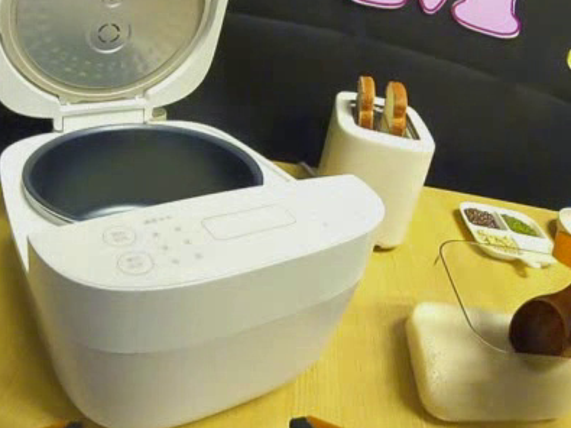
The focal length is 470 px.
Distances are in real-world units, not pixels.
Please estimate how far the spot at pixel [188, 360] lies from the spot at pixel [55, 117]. Approximately 0.319 metres.
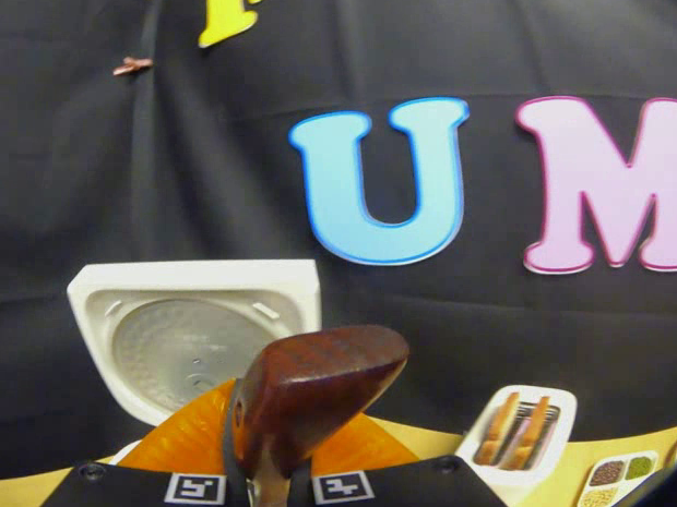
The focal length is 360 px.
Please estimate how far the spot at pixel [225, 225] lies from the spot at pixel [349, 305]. Approximately 0.330 metres.
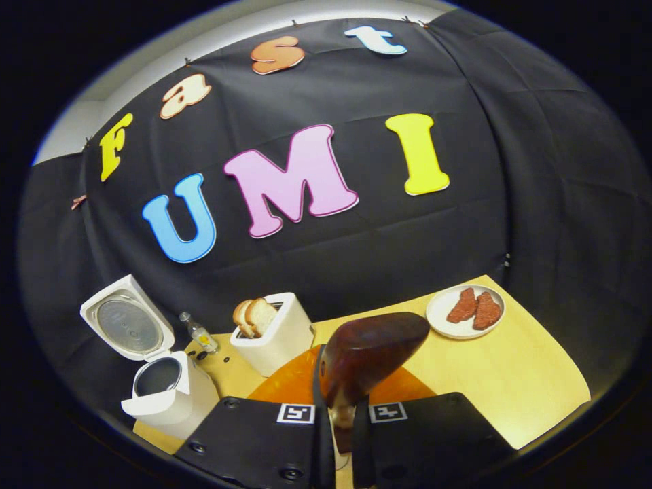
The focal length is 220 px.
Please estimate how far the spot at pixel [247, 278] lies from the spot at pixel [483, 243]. Approximately 0.858 metres.
